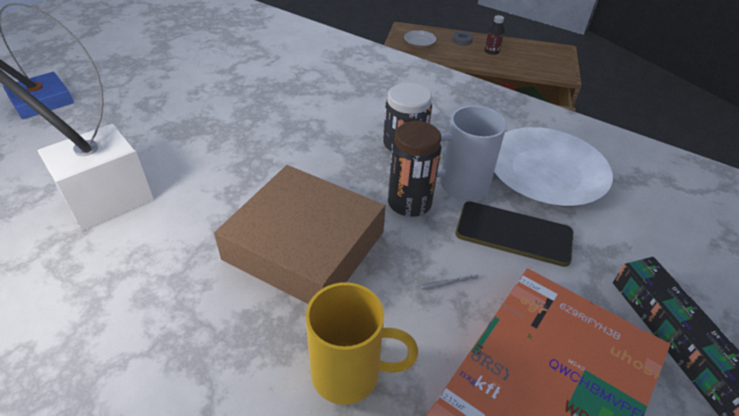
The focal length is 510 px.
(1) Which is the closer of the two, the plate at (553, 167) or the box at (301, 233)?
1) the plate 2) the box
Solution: 2
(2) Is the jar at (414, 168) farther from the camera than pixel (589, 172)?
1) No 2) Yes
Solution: 1
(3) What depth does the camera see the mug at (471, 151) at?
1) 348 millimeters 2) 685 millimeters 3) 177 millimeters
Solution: 2
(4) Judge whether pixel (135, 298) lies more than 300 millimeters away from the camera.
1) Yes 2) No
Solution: 1
